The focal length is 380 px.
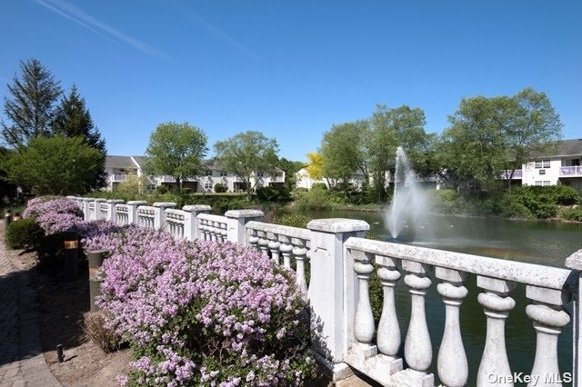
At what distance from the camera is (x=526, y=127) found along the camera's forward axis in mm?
38312

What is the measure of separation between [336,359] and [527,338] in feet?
20.9

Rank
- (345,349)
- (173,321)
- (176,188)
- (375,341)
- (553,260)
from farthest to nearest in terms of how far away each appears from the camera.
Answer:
(176,188)
(553,260)
(375,341)
(345,349)
(173,321)

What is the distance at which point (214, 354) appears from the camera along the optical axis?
120 inches

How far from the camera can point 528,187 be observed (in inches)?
1518

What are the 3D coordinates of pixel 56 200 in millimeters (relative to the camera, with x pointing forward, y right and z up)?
(17766, -10809, -315)

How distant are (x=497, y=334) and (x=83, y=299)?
260 inches

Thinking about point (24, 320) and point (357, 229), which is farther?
point (24, 320)

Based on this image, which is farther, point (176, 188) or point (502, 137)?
point (176, 188)

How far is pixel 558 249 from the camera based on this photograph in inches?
786

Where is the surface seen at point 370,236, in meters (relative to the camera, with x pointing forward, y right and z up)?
(8.89, 1.84, -1.00)

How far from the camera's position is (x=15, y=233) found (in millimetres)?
12031

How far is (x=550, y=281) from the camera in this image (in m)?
2.02

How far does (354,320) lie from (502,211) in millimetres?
38220

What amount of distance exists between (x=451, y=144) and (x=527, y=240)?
19.4 meters

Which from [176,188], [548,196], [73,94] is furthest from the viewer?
[176,188]

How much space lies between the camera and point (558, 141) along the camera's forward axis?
3906cm

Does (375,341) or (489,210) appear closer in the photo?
(375,341)

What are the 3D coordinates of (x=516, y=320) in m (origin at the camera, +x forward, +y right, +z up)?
(8.84, 5.17, -2.92)

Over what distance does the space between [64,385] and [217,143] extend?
199 ft

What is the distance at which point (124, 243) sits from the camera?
6.99 metres

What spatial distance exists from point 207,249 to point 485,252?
1847 cm

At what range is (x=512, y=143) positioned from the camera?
128 ft
